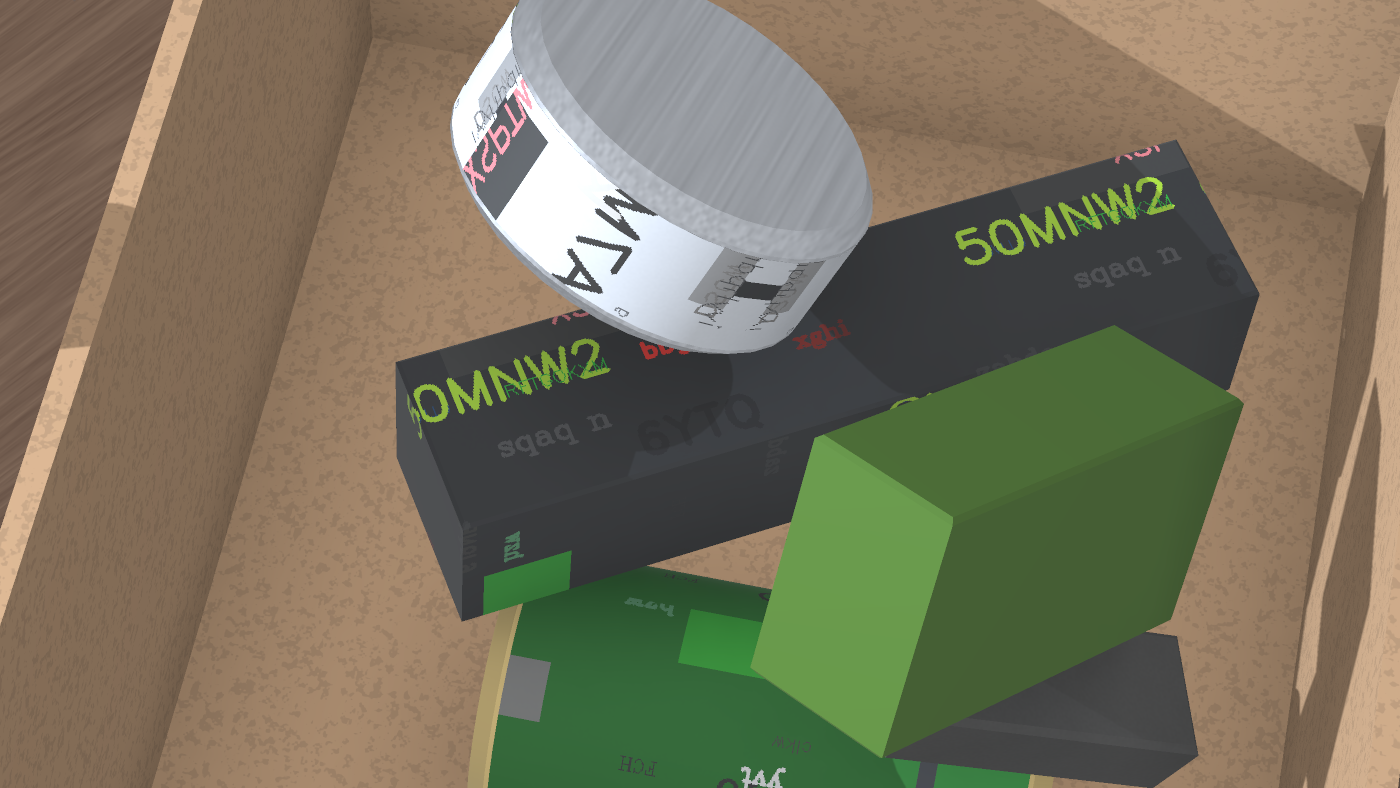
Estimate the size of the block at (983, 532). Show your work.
Real size ≈ 11.1 cm
Edges: (758, 641), (1241, 409)
Size in the image = sqrt((1241 - 758)^2 + (641 - 409)^2) = 536 px
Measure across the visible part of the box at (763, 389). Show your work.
Real size ≈ 18.4 cm
Edges: (412, 496), (1234, 248)
Size in the image = sqrt((1234 - 412)^2 + (496 - 248)^2) = 859 px
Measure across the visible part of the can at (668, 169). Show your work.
Real size ≈ 8.3 cm
Edges: (493, 40), (825, 286)
Size in the image = sqrt((825 - 493)^2 + (286 - 40)^2) = 413 px
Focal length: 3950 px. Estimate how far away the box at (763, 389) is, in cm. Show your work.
Distance = focal length * real size / size in the image = 3950 * 18.4 / 859 = 84.6 cm
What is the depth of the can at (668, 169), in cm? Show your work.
Distance = focal length * real size / size in the image = 3950 * 8.3 / 413 = 79.4 cm
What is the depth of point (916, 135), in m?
0.981
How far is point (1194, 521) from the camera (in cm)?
80.1
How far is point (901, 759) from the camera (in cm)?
80.3
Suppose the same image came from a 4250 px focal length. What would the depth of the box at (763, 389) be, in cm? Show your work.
Distance = focal length * real size / size in the image = 4250 * 18.4 / 859 = 91.0 cm
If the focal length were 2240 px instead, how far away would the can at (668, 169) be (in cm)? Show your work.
Distance = focal length * real size / size in the image = 2240 * 8.3 / 413 = 45.0 cm
